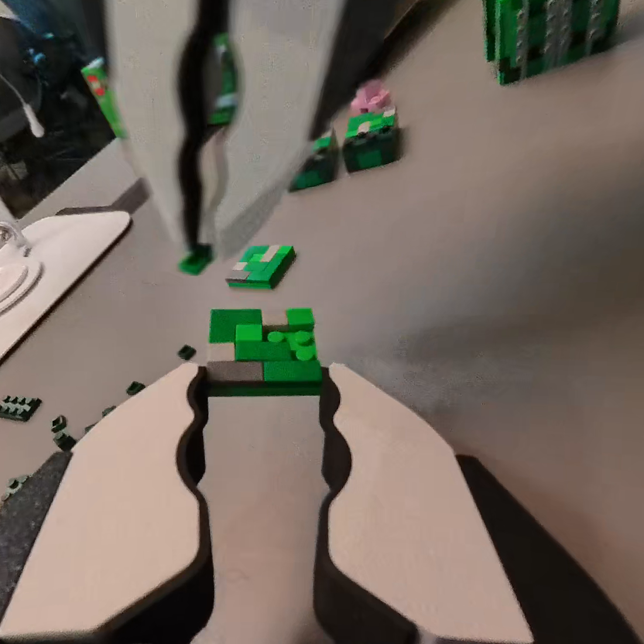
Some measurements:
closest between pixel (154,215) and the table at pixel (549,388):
The table at pixel (549,388).
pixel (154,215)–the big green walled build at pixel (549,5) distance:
301 millimeters.
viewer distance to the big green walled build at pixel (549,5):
347 millimeters.
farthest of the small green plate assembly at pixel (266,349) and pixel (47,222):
Pixel (47,222).
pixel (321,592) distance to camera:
68 millimeters.
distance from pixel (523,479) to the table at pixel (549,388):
40 millimeters.
